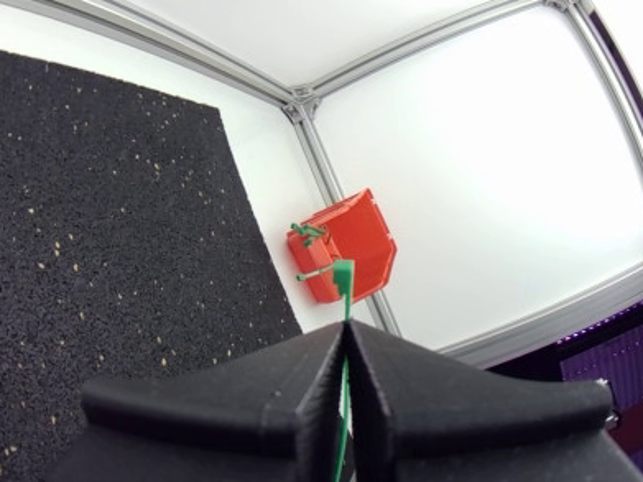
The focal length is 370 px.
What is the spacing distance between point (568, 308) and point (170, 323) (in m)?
0.79

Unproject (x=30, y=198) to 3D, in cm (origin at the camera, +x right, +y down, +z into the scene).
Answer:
(-22.8, -3.1, 22.4)

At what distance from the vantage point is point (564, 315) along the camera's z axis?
704mm

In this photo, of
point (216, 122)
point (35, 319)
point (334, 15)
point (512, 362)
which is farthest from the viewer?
point (512, 362)

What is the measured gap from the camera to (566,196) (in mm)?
709

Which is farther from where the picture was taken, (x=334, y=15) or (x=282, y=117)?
(x=282, y=117)

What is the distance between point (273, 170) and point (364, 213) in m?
0.20

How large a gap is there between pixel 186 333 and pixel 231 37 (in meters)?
0.49

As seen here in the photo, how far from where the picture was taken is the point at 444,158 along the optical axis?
801 mm

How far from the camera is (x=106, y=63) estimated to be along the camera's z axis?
1.167ft

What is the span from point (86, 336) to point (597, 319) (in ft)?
3.05

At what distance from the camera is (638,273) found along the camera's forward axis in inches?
24.66

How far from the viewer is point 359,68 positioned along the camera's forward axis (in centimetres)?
81.2

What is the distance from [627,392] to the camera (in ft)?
6.50

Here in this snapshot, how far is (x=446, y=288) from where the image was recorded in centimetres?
83.4

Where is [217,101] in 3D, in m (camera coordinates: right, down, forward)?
(-0.178, -0.235, 0.585)

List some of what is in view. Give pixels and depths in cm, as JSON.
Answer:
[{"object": "red box", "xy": [347, 244], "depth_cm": 78.0}]

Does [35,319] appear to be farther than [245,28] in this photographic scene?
No
